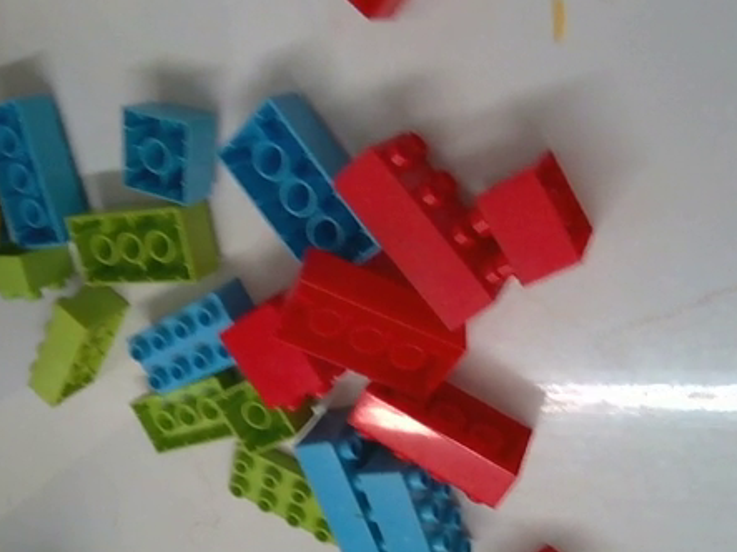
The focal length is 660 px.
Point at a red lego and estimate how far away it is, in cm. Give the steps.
Location: (406, 202)
Endpoints: (368, 150), (488, 303)
Size in the image = sqrt((488 - 368)^2 + (303 - 150)^2) = 194 px
Real size: about 6.1 cm
Distance from the camera = focal length * real size / size in the image = 660 * 6.1 / 194 = 20.8 cm
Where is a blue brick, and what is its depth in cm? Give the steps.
Location: (285, 158)
Endpoints: (253, 115), (361, 260)
Size in the image = sqrt((361 - 253)^2 + (260 - 115)^2) = 181 px
Real size: about 6.3 cm
Distance from the camera = focal length * real size / size in the image = 660 * 6.3 / 181 = 23.0 cm
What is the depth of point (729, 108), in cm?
18.3
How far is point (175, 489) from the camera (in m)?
0.373
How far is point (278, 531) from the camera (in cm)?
34.8
